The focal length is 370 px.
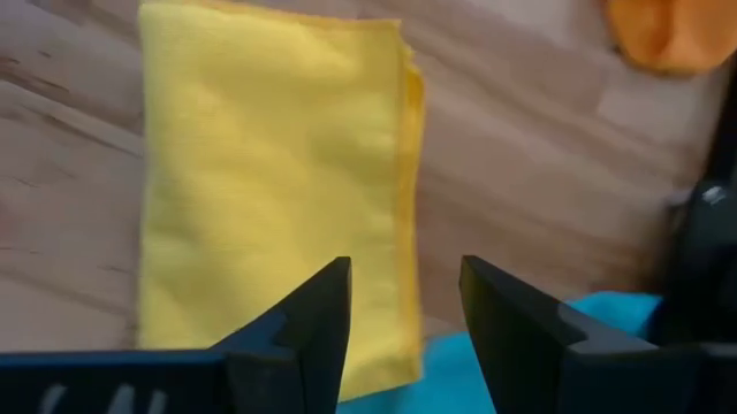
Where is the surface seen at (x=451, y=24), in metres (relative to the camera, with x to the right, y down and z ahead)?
(0.050, -0.119, 0.241)

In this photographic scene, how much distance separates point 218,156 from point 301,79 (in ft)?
0.188

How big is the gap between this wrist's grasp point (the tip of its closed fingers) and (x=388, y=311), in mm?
103

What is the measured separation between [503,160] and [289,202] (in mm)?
137

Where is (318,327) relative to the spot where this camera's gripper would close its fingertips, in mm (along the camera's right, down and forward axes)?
(-21, 3, -42)

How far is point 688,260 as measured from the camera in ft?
0.751

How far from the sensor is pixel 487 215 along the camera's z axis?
23.4 centimetres

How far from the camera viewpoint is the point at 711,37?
0.836 feet

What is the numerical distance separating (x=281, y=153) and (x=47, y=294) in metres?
0.145

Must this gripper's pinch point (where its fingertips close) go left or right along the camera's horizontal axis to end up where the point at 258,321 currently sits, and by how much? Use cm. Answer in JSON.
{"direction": "left", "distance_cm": 3.2}

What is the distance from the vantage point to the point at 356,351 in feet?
0.639

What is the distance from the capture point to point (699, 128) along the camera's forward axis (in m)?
0.261

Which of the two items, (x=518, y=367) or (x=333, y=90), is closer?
(x=518, y=367)

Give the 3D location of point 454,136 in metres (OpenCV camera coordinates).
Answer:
(0.050, -0.045, 0.235)

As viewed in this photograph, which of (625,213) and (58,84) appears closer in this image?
(58,84)

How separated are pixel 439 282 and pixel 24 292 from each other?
225mm

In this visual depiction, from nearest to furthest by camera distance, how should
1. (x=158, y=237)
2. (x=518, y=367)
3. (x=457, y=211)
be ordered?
(x=518, y=367) → (x=158, y=237) → (x=457, y=211)

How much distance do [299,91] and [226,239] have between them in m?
0.084

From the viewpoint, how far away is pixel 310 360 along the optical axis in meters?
0.063

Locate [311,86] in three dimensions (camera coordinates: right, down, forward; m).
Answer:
(-0.033, -0.063, 0.194)

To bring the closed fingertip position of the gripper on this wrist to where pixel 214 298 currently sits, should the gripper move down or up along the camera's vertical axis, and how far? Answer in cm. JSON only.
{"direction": "down", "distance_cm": 2.9}

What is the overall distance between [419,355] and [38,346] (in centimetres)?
20.2

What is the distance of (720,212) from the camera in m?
0.233

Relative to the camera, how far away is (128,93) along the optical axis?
0.687ft

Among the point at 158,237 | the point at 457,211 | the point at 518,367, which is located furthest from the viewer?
the point at 457,211

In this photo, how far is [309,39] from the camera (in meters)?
0.192
